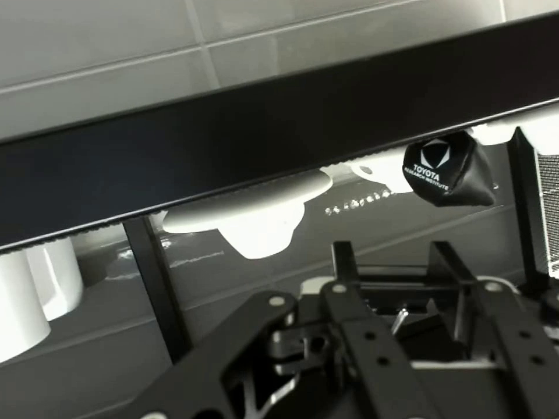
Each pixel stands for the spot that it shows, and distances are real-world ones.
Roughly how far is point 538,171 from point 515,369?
599mm

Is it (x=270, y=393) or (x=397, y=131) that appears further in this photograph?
(x=397, y=131)

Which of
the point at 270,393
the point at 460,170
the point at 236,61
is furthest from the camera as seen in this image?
the point at 236,61

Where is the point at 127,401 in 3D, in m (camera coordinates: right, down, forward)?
(-0.196, 0.250, 0.574)

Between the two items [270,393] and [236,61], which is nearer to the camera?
[270,393]

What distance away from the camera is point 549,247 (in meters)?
0.605

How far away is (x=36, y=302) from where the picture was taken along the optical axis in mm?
411

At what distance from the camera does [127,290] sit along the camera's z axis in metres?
0.549

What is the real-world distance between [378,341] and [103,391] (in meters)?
0.574

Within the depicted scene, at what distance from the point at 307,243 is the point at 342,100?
36.6cm

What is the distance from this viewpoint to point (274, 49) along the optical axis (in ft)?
1.701

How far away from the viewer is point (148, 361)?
1.866ft

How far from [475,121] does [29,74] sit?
477mm

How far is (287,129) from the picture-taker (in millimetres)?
217

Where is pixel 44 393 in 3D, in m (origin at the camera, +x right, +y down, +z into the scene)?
(-0.292, 0.230, 0.561)

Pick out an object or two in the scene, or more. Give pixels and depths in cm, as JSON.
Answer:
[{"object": "shelf", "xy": [301, 124], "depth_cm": 21.8}]

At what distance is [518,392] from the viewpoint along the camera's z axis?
75mm

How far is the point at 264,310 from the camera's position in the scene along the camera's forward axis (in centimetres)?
11.5
